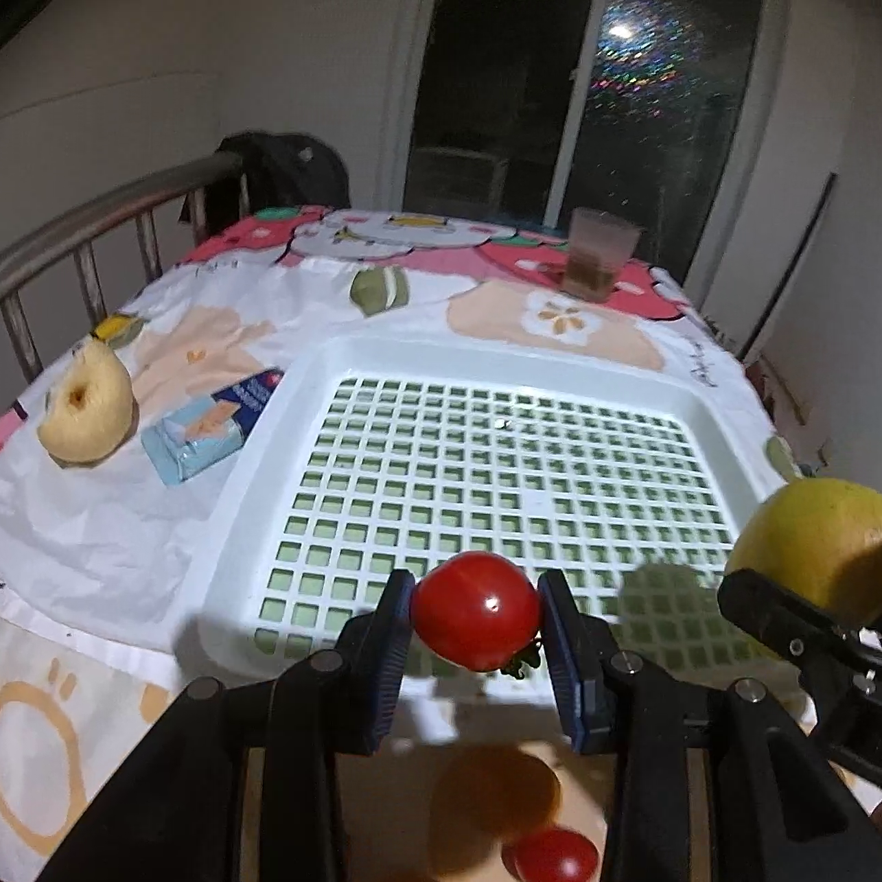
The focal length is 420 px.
- To get to the red tomato at [475, 608] in this view, which way must the blue packet slide, left or right?
- Right.
- Relative to the blue packet, tell me if the white slotted basket at [387, 454] is right or left in the image.
- Right.
- Going by the picture alone, is the red tomato at [475, 608] up or down from the white slotted basket at [387, 454]? One word.
- Down.
- is a 1.3 centimeters opening between the fingers too small for the red tomato at [475, 608]?
- Yes.
- Tell me whether the blue packet has to head closer to the camera or farther from the camera to reach the red tomato at [475, 608].
- Closer.
- To reach the blue packet in this image, which way should the red tomato at [475, 608] go vertically?
- Up.
- Destination is the white slotted basket at [387, 454]. Moving the red tomato at [475, 608] there: closer to the camera or farther from the camera?
- Farther.
